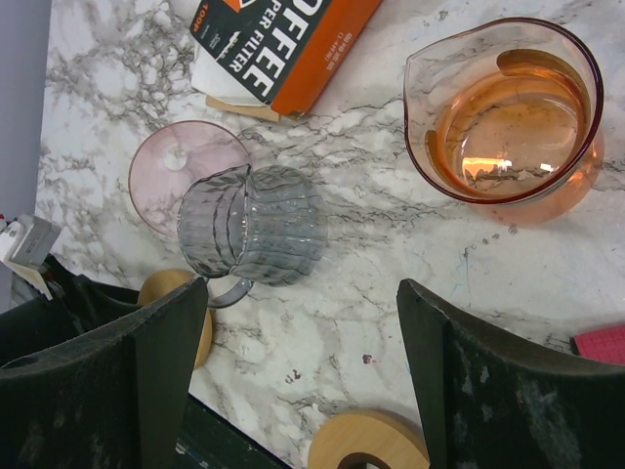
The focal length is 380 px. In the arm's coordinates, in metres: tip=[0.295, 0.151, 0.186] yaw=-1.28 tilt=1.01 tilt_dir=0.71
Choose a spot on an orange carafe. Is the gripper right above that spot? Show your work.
Orange carafe: at (507, 117)
Spot straight below the gripper: (431, 264)
Offset right in the picture ≈ 0.055 m
Offset up in the picture ≈ 0.101 m
Picture right, in the arm's axes = (cos(yaw), sin(yaw)) = (cos(-1.28), sin(-1.28)) = (0.287, -0.958)
Picture up, in the arm's axes = (-sin(yaw), cos(yaw)) = (0.958, 0.287)
Move = offset right * picture right + offset up * picture up = 0.055 * (0.287, -0.958) + 0.101 * (0.958, 0.287) = (0.113, -0.024) m
New position = tip + move = (0.295, 0.151) + (0.113, -0.024) = (0.408, 0.127) m
Length of the move = sqrt(0.113^2 + (-0.024)^2) = 0.116 m
Lined up (within 0.02 m)? 0.116 >= 0.02, so no
